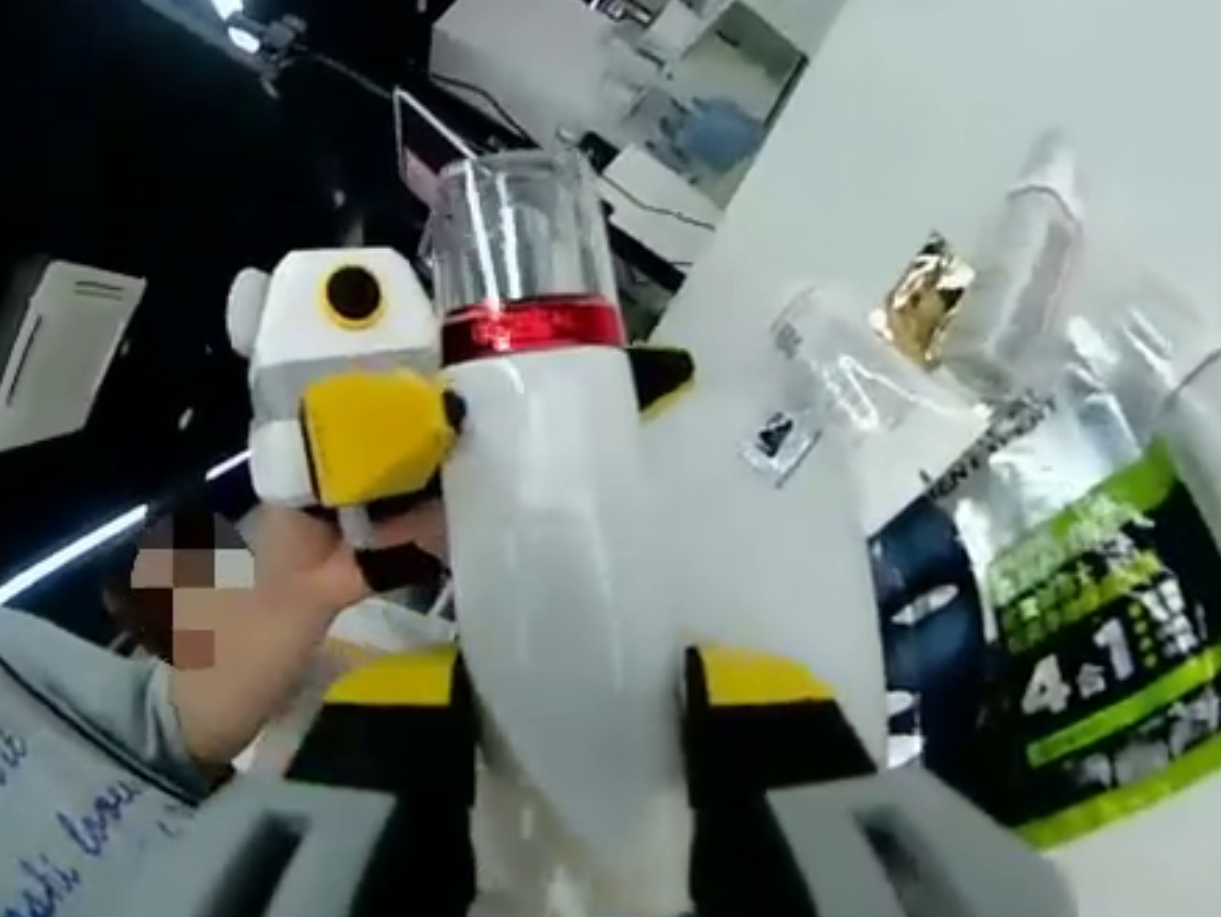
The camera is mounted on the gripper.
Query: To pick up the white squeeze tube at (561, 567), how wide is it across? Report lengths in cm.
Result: 3.5
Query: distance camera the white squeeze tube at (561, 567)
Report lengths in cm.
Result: 9.3
